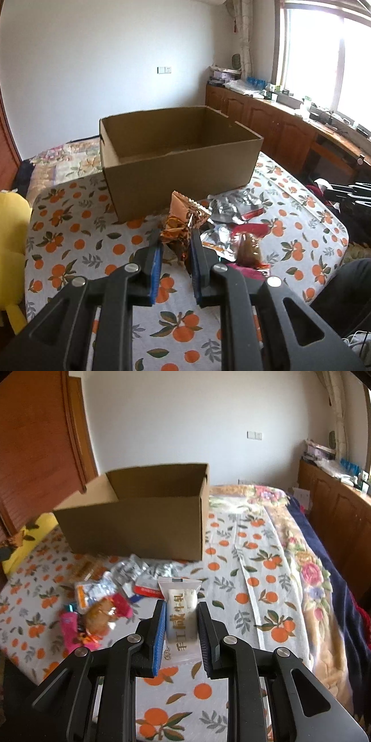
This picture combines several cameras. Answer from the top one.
Q1. The orange-gold foil snack packet seen at (184,220) is how far from the camera (millimetres)?
A1. Approx. 117mm.

Q2. Is the separation between point (221,126) and the camera under 200mm?
A2. No.

Q3. Next, the distance between the open cardboard box seen at (179,171) and the orange-gold foil snack packet seen at (184,220). In millimetres, please.
A3. Approx. 169mm.

